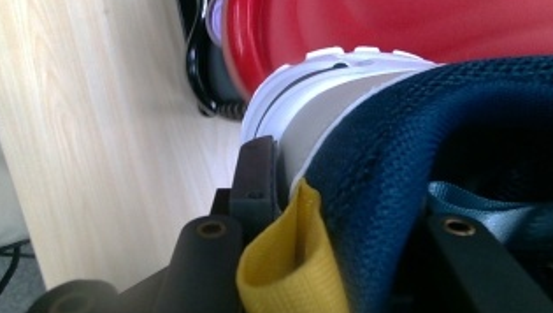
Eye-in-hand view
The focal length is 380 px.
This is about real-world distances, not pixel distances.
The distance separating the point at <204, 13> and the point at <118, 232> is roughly 298 mm.
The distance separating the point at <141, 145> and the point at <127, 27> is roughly 147 mm.
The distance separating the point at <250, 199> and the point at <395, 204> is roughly 30 mm.
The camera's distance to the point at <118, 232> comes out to 494 mm.
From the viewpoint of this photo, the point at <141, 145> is 489 mm away.
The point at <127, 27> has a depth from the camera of 466 mm.
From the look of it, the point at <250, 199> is 83 mm from the camera.
